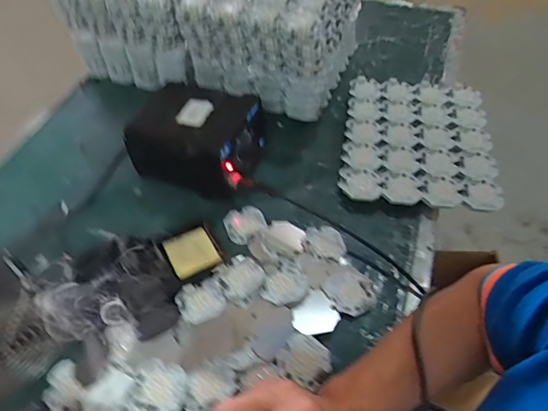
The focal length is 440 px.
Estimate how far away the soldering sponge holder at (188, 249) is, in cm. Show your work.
Edge pixels: (168, 263), (215, 242)
Real size ≈ 5.8 cm
Apparent size = √((215 − 168)² + (263 − 242)²) = 51 px
Distance from the camera = focal length × real size ÷ apparent size = 440 × 5.8 ÷ 51 = 50.0 cm
